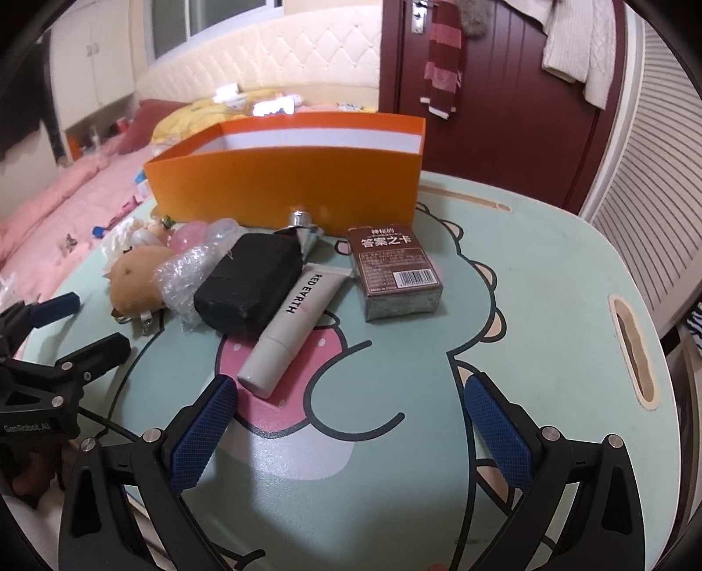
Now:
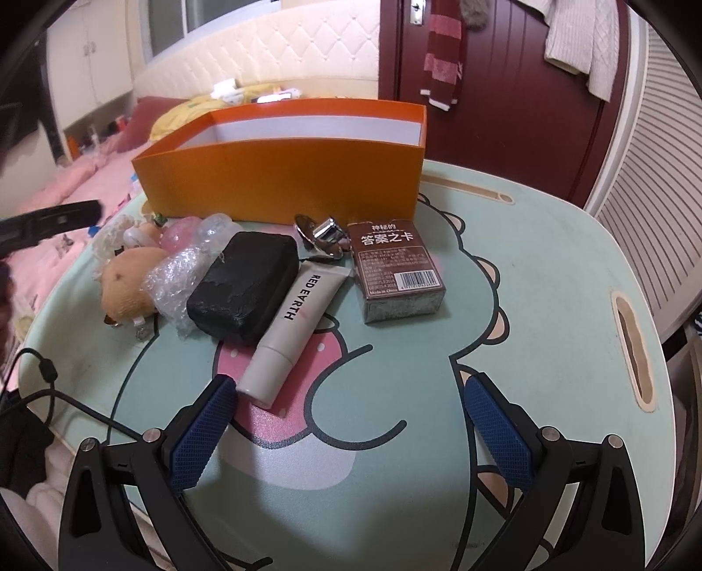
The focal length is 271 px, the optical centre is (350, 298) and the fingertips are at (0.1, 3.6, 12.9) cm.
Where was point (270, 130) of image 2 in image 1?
[276, 139]
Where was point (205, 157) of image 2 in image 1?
[215, 163]
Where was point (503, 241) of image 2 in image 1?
[501, 247]
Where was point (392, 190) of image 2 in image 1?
[392, 196]
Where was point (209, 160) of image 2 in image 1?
[218, 167]
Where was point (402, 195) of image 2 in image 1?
[401, 201]
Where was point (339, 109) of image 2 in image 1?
[342, 121]
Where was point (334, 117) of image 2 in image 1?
[337, 129]
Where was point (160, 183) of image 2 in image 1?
[170, 188]
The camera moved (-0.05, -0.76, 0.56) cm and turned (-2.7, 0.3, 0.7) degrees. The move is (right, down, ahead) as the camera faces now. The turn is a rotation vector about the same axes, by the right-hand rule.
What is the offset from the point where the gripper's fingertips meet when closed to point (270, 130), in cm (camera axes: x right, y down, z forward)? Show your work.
Match in image 1: (276, 139)
Lens distortion: too large to triangulate
Depth by eye ≈ 24.5 cm
Right of the camera ≈ -8.7 cm
Down from the camera ≈ -18.4 cm
Offset = (right, down, depth) - fingertips = (-8.7, -18.4, 24.5) - (0.1, 3.6, 12.9) = (-8.8, -22.0, 11.6) cm
Between the fingers? no
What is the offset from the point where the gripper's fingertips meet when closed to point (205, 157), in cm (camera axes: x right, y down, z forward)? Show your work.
Match in image 1: (215, 163)
Lens distortion: too large to triangulate
Depth by eye ≈ 14.1 cm
Right of the camera ≈ -9.4 cm
Down from the camera ≈ -9.3 cm
Offset = (right, down, depth) - fingertips = (-9.4, -9.3, 14.1) - (0.1, 3.6, 12.9) = (-9.5, -12.9, 1.2) cm
Between the fingers? no
